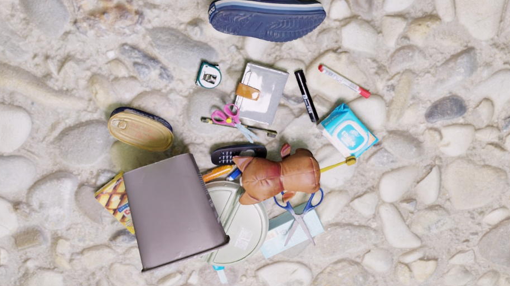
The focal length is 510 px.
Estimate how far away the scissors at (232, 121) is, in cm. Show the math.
Edge pixels: (224, 105), (252, 143)
Actual span across the view ≈ 10.8 cm
Span in pixels = √((252 - 224)² + (143 - 105)²) = 47 px
Depth = focal length × actual span / span in pixels = 510 × 10.8 / 47 = 117.2 cm
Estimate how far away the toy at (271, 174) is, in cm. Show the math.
Edge pixels: (241, 184), (318, 163)
Actual span across the view ≈ 18.9 cm
Span in pixels = √((318 - 241)² + (184 - 163)²) = 80 px
Depth = focal length × actual span / span in pixels = 510 × 18.9 / 80 = 120.5 cm
